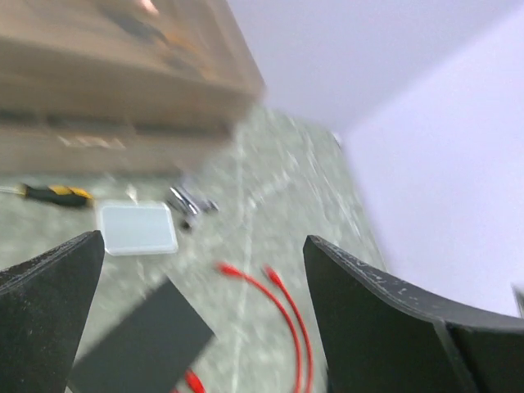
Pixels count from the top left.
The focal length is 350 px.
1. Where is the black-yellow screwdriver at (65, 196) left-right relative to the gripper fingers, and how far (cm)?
18.1 centimeters left
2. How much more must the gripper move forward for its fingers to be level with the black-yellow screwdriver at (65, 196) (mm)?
~192 millimeters
